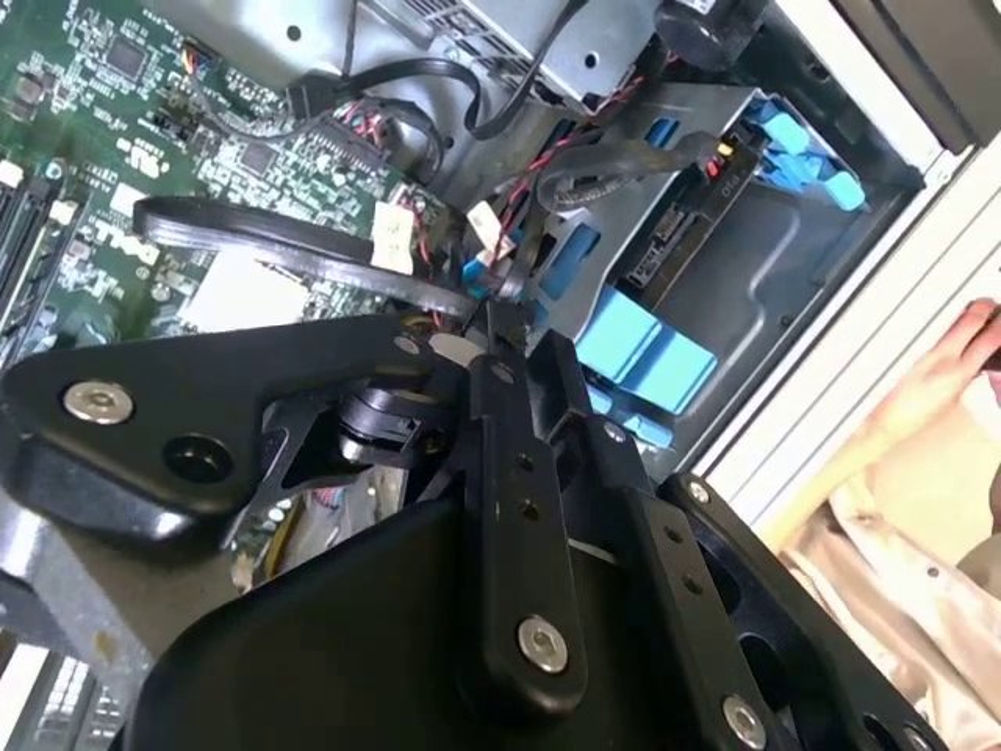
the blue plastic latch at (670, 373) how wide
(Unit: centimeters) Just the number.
2.4

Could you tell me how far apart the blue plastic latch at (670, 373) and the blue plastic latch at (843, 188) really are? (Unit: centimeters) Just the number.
8.1

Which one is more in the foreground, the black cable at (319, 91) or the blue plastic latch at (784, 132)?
blue plastic latch

